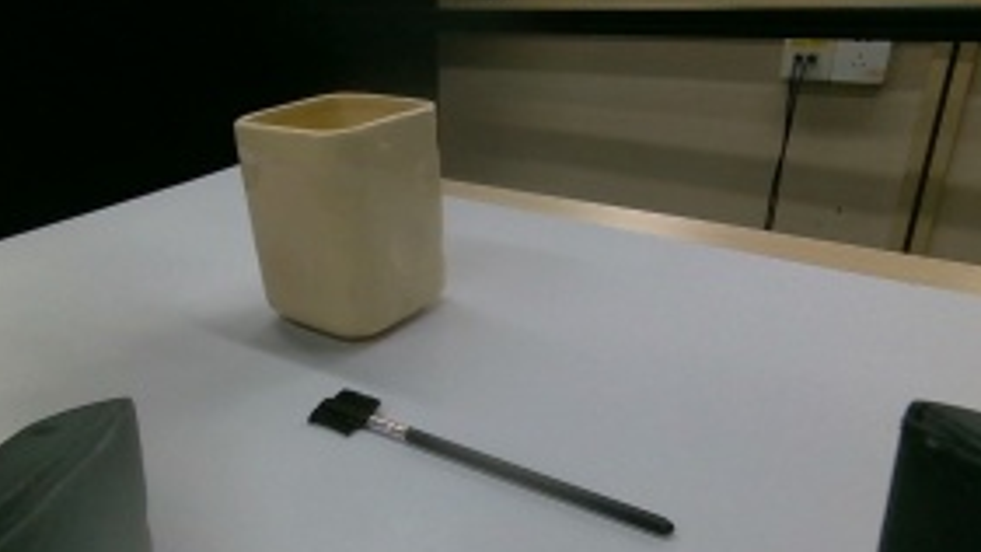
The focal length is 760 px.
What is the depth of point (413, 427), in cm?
31.8
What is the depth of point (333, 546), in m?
0.266
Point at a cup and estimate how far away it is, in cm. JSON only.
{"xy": [343, 207], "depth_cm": 35.7}
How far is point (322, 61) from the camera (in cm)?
120.5
